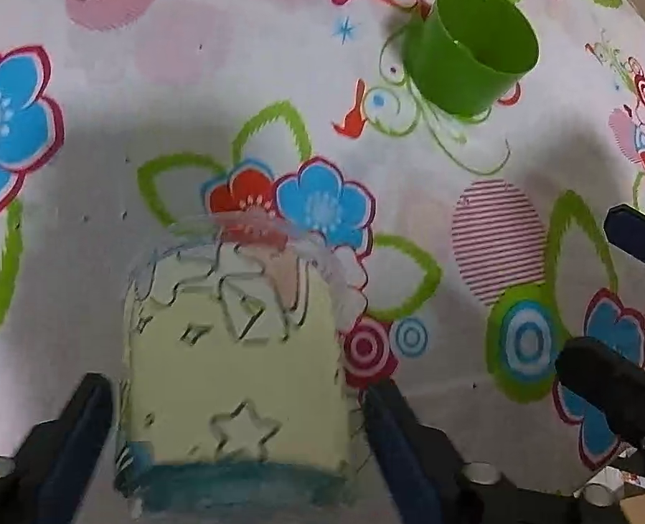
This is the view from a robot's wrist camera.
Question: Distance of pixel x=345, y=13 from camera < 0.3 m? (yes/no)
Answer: yes

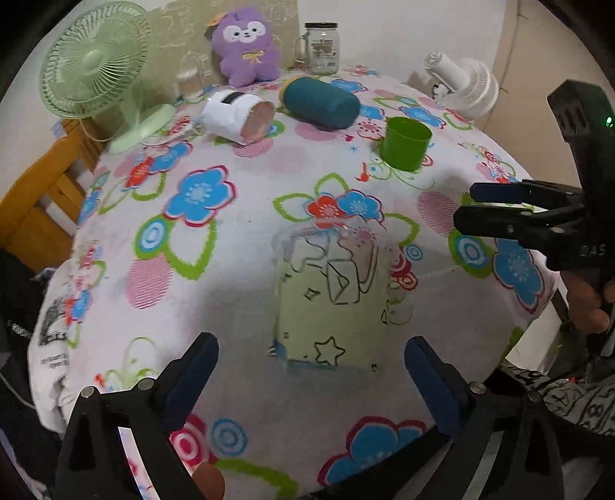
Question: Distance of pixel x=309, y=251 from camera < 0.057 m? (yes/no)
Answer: no

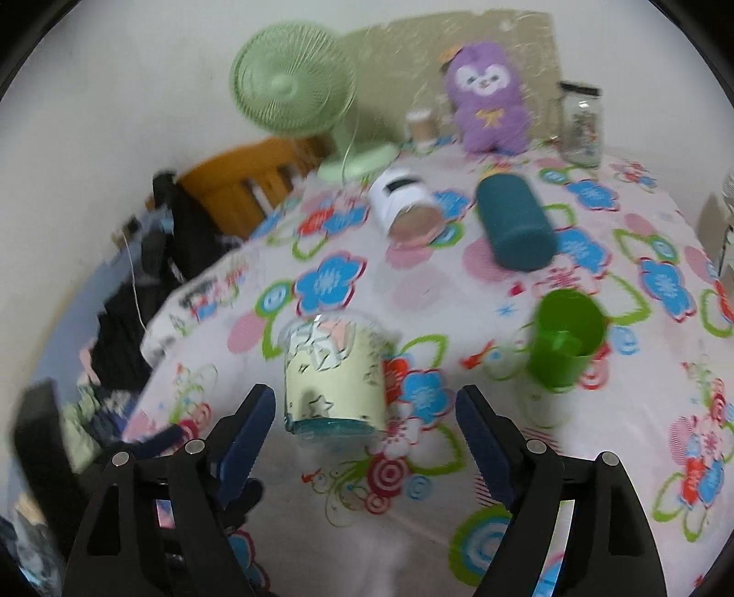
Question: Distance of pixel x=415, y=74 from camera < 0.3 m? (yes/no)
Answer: no

